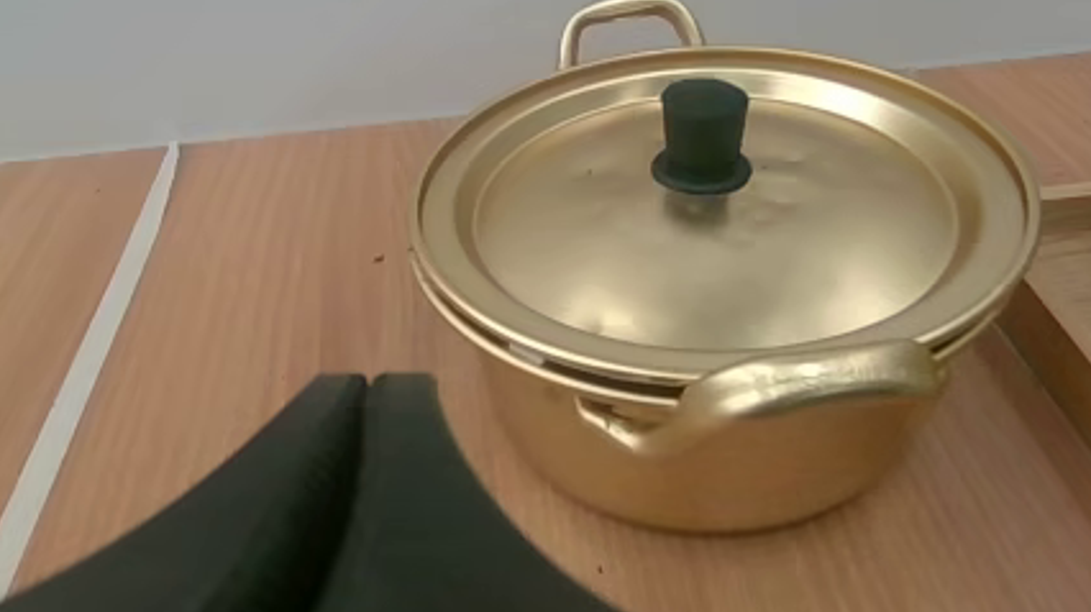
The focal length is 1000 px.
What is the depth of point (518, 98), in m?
0.343
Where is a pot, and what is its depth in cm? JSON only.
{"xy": [720, 265], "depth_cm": 25.1}
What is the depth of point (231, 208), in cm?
44.4
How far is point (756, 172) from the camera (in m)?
0.281
